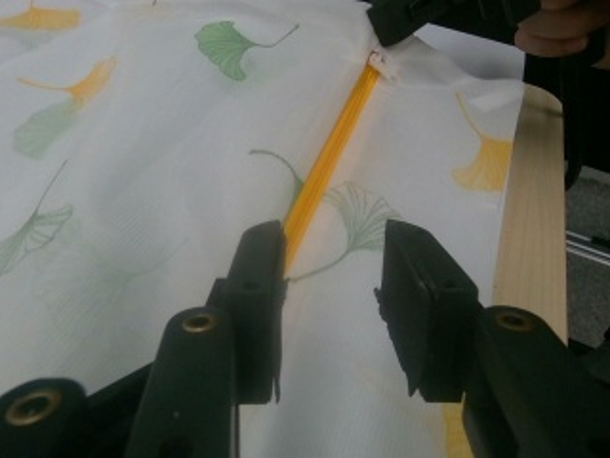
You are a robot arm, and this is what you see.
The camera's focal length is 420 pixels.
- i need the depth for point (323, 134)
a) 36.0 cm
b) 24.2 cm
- b
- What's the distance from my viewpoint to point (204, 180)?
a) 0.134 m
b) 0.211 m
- b
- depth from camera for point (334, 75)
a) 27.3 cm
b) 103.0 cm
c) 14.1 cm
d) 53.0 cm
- a
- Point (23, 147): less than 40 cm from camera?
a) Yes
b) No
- a
